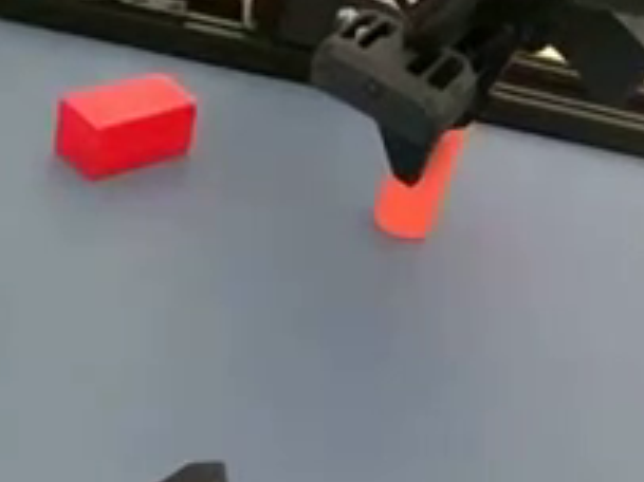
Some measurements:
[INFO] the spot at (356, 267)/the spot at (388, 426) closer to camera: the spot at (388, 426)
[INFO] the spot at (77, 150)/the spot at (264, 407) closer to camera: the spot at (264, 407)
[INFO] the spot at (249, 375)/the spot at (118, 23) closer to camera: the spot at (249, 375)
